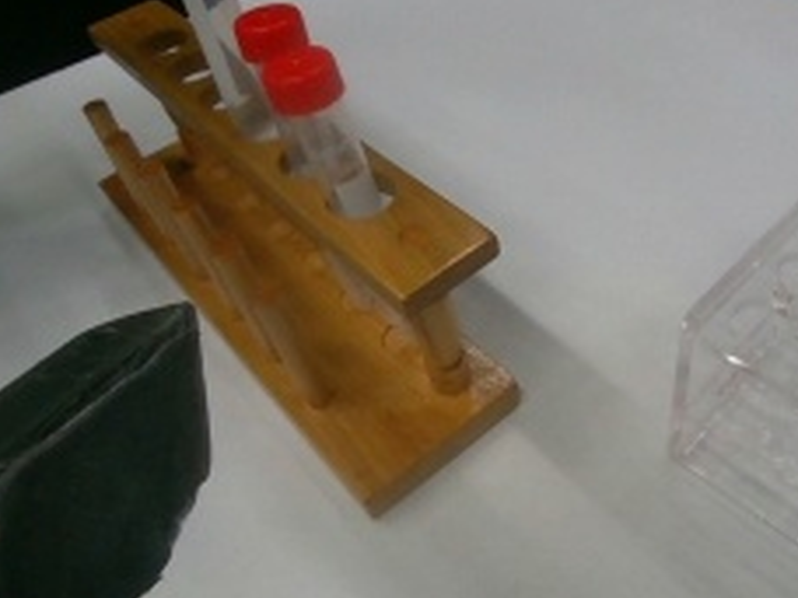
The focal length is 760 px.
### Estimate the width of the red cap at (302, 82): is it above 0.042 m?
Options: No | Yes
No

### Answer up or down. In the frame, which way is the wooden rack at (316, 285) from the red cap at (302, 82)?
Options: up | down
down

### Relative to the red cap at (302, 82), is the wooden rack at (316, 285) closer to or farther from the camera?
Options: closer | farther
farther

